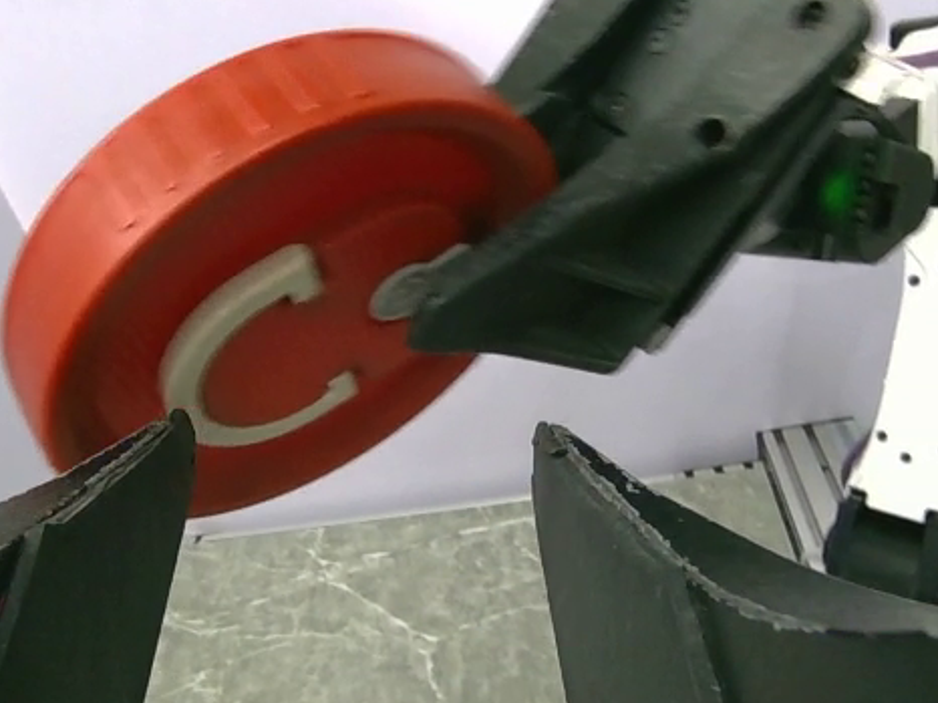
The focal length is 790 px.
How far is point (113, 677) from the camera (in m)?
0.110
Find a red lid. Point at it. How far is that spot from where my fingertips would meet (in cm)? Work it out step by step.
Where the fingertips would meet: at (360, 439), depth ≈ 14.9 cm
Red lid: at (200, 274), depth ≈ 12.5 cm
Ahead = object depth - fingertip depth = 12.5 - 14.9 = -2.4 cm
Right of the fingertips ≈ -2.4 cm
Down from the fingertips ≈ -2.9 cm
Total distance = √(ahead² + right² + down²) = √((-2.4)² + (-2.4)² + (-2.9)²) = 4.5 cm
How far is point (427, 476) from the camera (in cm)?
93.1
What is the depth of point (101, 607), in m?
0.105
